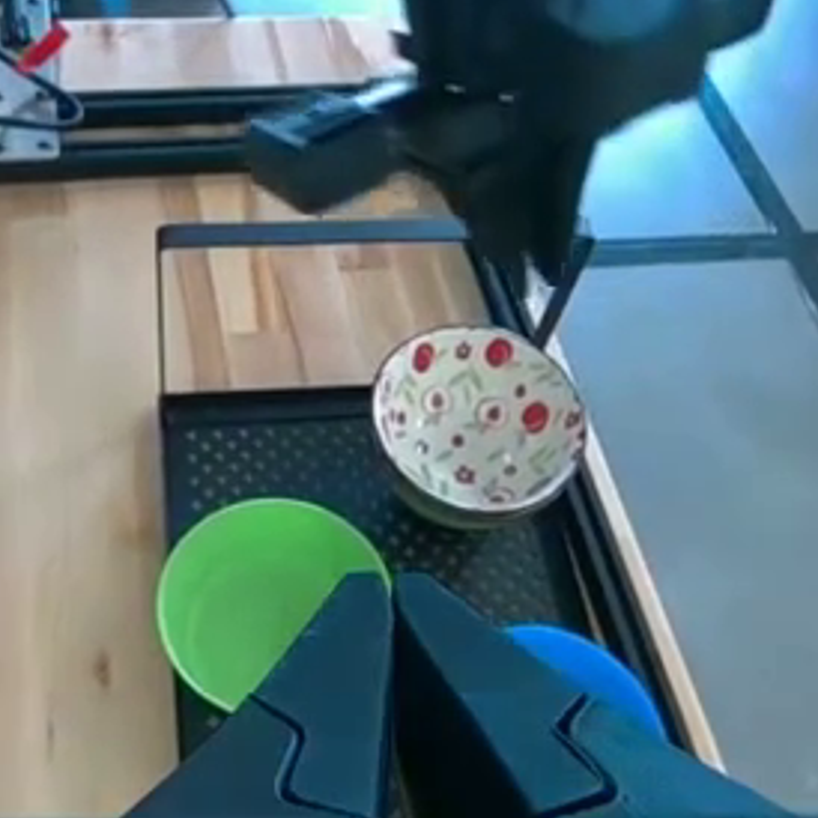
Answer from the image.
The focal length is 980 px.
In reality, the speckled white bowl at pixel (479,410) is 11 cm wide.
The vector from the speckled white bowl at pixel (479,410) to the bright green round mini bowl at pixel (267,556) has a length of 16 cm.
